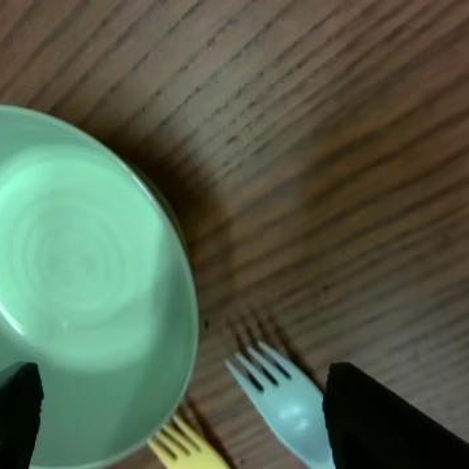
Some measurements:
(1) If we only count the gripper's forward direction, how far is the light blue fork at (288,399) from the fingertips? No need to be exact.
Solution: 2 in more.
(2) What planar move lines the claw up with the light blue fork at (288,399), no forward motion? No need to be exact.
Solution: 2 in right and 2 in down in the end effector's frame.
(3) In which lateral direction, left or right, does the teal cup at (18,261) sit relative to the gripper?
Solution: I'd say left.
